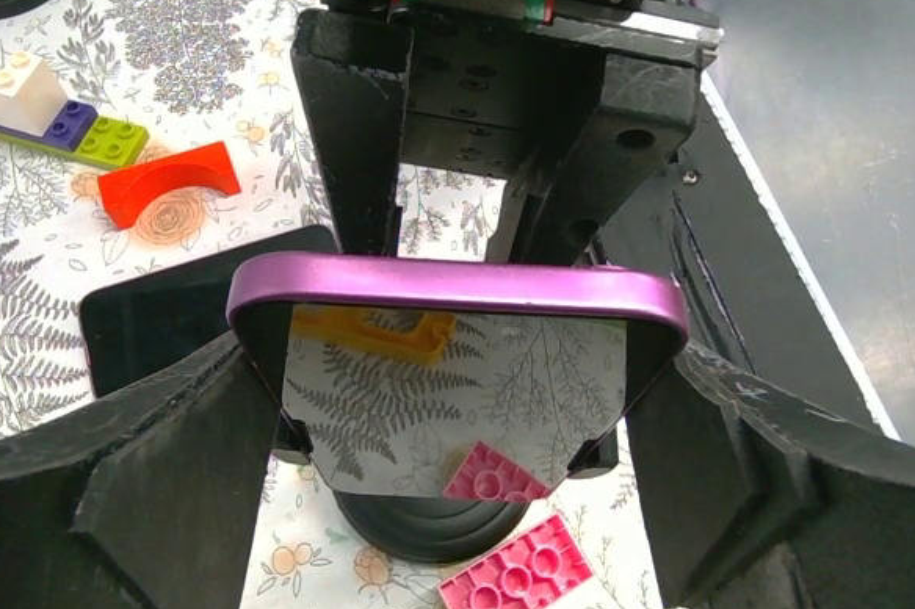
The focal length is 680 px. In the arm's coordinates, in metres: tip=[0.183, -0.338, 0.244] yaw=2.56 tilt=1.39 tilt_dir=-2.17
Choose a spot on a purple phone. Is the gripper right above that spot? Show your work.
Purple phone: pixel (447, 368)
Where the gripper would land: (438, 499)
Error right in the picture: about -0.004 m
Error up in the picture: about -0.018 m, ignoring height (the point only appears above the landing spot because of the viewpoint)
Picture right, in the arm's axes = (cos(yaw), sin(yaw)) = (cos(2.56), sin(2.56)) = (-0.836, 0.549)
Picture up, in the arm's axes = (-sin(yaw), cos(yaw)) = (-0.549, -0.836)
Move = error right * picture right + error up * picture up = -0.004 * (-0.836, 0.549) + (-0.018) * (-0.549, -0.836) = (0.013, 0.013) m
Target = tip + move = (0.183, -0.338) + (0.013, 0.013) = (0.196, -0.325) m
Length of the move = sqrt(0.013^2 + 0.013^2) = 0.018 m
Lined up (within 0.02 m)? 0.018 < 0.02, so yes
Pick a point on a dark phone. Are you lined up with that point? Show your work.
Dark phone: pixel (152, 317)
Where the gripper would land: (438, 499)
Error right in the picture: about -0.161 m
Error up in the picture: about 0.092 m
Picture right, in the arm's axes = (cos(yaw), sin(yaw)) = (cos(2.56), sin(2.56)) = (-0.836, 0.549)
Picture up, in the arm's axes = (-sin(yaw), cos(yaw)) = (-0.549, -0.836)
Move = error right * picture right + error up * picture up = -0.161 * (-0.836, 0.549) + 0.092 * (-0.549, -0.836) = (0.084, -0.165) m
Target = tip + move = (0.183, -0.338) + (0.084, -0.165) = (0.267, -0.503) m
Length of the move = sqrt(0.084^2 + (-0.165)^2) = 0.185 m
Lined up (within 0.02 m)? 0.185 >= 0.02, so no
